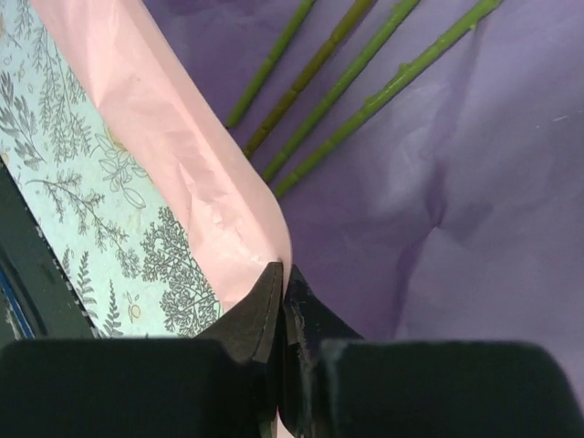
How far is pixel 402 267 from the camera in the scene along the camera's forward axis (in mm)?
164

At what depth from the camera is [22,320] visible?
287mm

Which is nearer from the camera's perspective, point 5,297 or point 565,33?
point 565,33

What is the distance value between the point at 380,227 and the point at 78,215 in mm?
202

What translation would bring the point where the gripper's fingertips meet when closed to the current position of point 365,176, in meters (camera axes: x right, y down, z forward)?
(0.035, -0.038, 0.022)

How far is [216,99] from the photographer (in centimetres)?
20.6

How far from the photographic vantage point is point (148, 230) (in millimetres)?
230

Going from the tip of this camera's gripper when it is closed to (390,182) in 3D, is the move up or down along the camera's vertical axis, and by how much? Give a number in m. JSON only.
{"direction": "up", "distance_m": 0.035}

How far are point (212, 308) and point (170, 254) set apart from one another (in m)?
0.041

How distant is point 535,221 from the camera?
5.63 inches

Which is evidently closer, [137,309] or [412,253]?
[412,253]

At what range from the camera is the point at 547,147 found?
0.462 ft

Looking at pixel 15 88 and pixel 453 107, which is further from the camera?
pixel 15 88

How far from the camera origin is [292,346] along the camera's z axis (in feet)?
0.251

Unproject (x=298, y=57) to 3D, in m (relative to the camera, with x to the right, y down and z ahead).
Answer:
(0.003, -0.075, 0.184)

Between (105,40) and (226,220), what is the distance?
0.096 m

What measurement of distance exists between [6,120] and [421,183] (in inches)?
12.18

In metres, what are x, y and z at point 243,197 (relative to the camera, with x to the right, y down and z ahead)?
(-0.018, -0.008, 0.148)

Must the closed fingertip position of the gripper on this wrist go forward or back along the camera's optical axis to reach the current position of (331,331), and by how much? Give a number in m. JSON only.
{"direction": "back", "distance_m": 0.066}

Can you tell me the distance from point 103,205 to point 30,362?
23.7 cm

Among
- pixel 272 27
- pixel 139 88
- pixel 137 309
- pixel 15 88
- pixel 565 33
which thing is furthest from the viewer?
pixel 15 88

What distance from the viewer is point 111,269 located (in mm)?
245

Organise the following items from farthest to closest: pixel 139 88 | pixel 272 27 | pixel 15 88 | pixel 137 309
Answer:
pixel 15 88 → pixel 137 309 → pixel 272 27 → pixel 139 88

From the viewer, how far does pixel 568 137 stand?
138 millimetres

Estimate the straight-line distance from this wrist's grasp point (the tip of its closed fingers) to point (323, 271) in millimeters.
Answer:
35

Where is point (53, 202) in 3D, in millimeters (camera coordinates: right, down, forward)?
(-167, -12, 271)

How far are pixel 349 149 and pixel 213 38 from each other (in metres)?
0.098
